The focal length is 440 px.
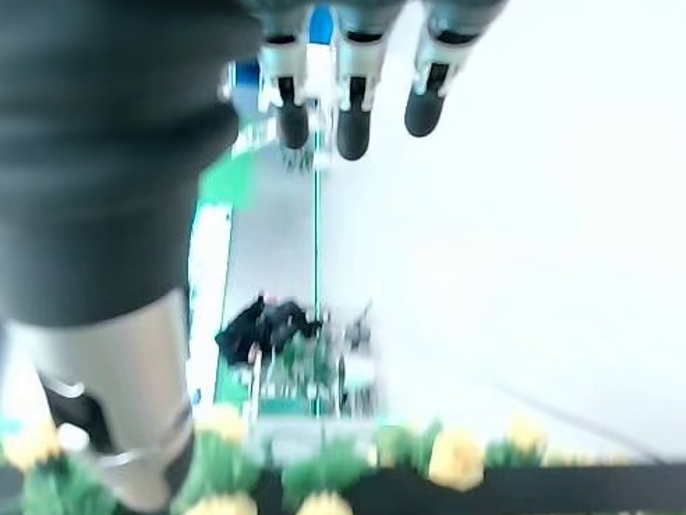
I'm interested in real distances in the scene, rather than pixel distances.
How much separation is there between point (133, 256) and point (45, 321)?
1.7 centimetres

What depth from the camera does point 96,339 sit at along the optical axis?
2.46 inches

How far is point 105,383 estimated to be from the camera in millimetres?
68

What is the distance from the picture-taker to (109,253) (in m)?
0.056

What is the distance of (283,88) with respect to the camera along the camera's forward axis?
16.0cm

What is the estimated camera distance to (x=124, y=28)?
43 mm

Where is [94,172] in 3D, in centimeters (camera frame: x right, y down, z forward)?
(-2.9, -1.0, 4.8)

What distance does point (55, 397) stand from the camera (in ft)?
0.229

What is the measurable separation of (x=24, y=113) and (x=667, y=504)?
15.90 inches

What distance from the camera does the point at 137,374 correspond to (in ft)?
0.226

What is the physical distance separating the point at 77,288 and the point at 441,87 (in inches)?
5.57

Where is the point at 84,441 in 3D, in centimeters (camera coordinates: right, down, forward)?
(-4.6, 3.3, 7.5)

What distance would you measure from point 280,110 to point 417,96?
53 millimetres

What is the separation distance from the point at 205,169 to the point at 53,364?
0.039 metres

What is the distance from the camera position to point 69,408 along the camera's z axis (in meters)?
0.071

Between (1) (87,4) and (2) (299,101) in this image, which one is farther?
(2) (299,101)

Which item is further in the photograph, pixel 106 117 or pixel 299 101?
pixel 299 101

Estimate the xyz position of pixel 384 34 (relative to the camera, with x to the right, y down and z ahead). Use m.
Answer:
(0.013, -0.071, 0.142)

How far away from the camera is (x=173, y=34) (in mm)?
46

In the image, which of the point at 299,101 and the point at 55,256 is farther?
the point at 299,101
